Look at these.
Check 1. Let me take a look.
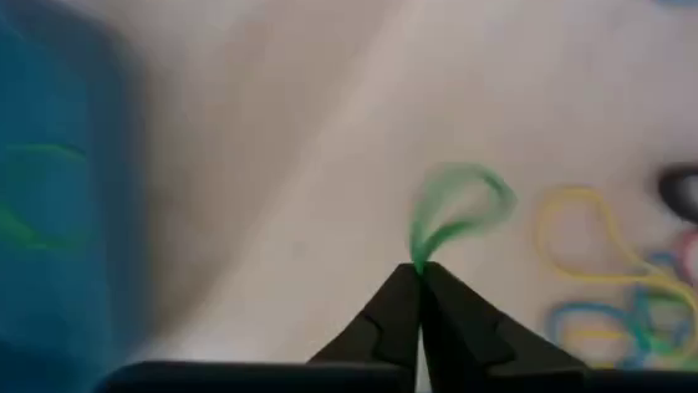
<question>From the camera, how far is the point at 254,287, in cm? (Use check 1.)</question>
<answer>21.5</answer>
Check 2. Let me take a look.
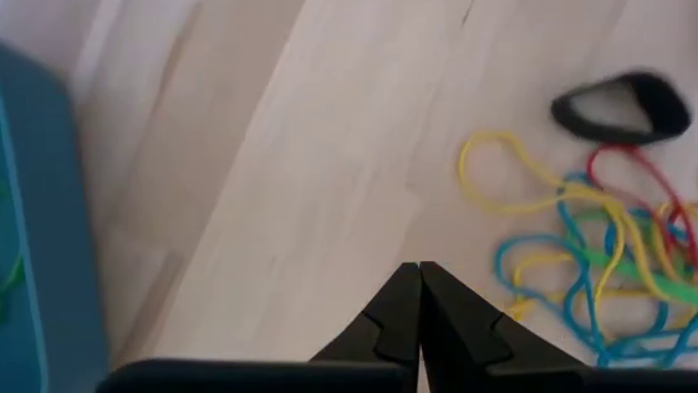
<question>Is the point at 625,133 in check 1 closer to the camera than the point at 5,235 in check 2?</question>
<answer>yes</answer>
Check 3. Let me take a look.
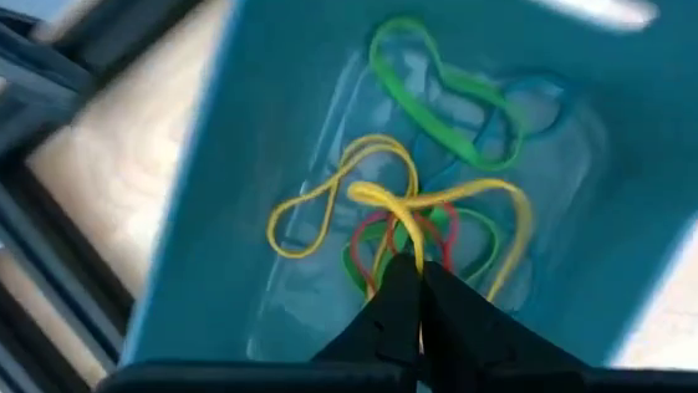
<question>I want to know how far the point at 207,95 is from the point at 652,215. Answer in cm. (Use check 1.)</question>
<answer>21.6</answer>
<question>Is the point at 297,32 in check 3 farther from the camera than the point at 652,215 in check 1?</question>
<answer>no</answer>
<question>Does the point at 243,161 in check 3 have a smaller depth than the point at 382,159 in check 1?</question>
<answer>yes</answer>
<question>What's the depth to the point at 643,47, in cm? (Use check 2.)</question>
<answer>18.6</answer>
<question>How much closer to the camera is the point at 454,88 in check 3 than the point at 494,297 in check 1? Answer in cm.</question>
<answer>3.0</answer>
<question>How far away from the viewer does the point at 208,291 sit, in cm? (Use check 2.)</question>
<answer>20.8</answer>
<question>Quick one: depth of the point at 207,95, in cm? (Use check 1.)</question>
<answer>20.1</answer>
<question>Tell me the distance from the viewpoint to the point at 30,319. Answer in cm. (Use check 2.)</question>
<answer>21.5</answer>
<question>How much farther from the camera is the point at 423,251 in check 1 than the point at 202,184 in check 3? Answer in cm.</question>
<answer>8.2</answer>
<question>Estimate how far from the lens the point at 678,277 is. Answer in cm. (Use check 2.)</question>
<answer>18.1</answer>
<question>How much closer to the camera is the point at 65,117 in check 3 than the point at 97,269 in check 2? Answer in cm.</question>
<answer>4.5</answer>
